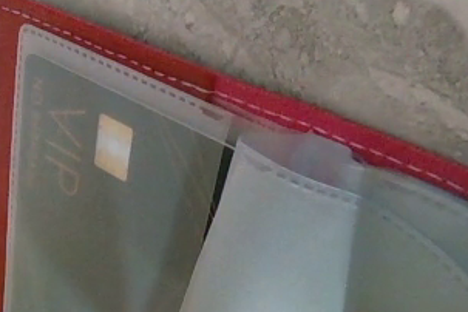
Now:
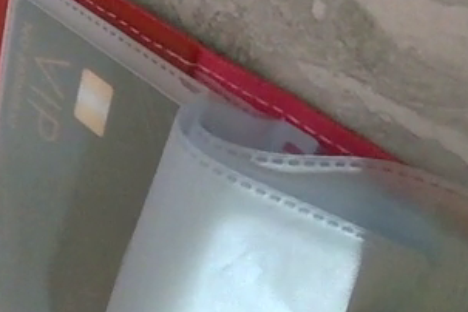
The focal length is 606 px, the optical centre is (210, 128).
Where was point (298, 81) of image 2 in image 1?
[368, 87]
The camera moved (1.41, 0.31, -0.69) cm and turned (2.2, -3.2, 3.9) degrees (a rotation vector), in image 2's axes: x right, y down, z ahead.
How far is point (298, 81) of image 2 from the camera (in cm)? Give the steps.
Same point in image 1: (368, 87)
Lens distortion: small
Without the rotation = (368, 87) rotated by (-2.2, 3.2, -3.9) degrees = (402, 98)
Parallax in x = 402 − 298 = 104 px
Pixels from centre = 402 − 210 = 192 px
Depth = (focal length × move right − pixels from centre × move ahead) / parallax = (606 × 1.41 − 192 × (-0.69)) / 104 = (854.46 − (-132.48)) / 104 = 986.94 / 104 = 9.5 cm
